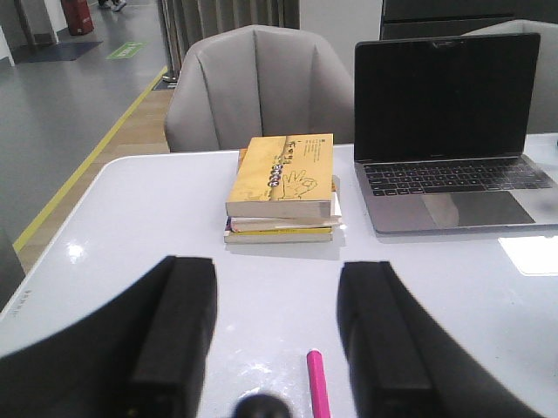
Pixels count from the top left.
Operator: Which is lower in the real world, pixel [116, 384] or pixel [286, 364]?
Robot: It's pixel [286, 364].
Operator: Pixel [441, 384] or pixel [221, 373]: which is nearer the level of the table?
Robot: Pixel [221, 373] is lower.
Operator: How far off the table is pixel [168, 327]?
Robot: Its height is 31.8 cm.
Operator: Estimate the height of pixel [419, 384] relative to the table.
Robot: Its height is 31.6 cm.
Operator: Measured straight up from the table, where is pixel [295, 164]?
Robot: It's 6.5 cm up.
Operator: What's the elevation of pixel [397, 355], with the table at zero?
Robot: Its height is 31.4 cm.
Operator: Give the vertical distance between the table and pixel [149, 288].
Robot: Its height is 32.0 cm.
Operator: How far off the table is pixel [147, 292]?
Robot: It's 32.1 cm up.
